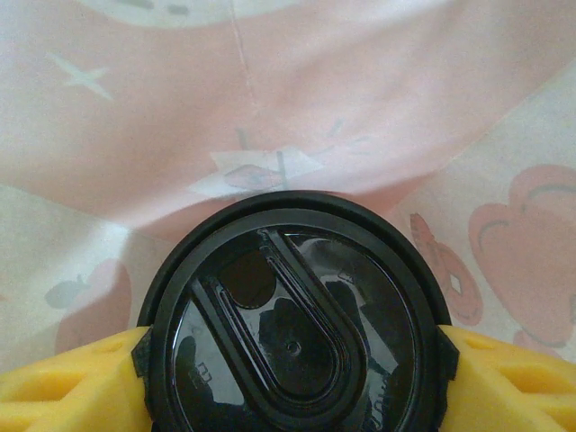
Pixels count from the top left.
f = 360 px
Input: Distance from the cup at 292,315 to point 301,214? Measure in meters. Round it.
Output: Approximately 0.03 m.
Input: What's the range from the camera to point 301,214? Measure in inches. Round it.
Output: Approximately 4 in.
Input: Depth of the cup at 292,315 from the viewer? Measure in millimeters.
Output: Approximately 90 mm.
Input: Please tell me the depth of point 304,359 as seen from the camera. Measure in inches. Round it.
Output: Approximately 3 in.
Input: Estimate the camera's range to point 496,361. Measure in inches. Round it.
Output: Approximately 3 in.
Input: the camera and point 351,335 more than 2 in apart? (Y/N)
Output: Y.
